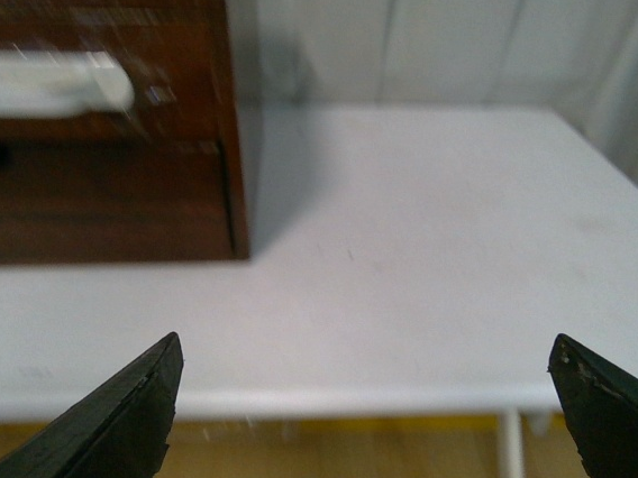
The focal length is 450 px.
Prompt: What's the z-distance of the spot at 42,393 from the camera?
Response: 11.1 inches

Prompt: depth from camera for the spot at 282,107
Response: 24.8 inches

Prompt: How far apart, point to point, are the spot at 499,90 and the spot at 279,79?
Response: 12.1 inches

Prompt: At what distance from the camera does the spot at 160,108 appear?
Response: 11.3 inches

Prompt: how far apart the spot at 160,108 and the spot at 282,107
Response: 14.3 inches

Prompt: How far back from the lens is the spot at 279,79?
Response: 23.7 inches

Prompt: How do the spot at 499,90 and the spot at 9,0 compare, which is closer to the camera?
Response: The spot at 9,0

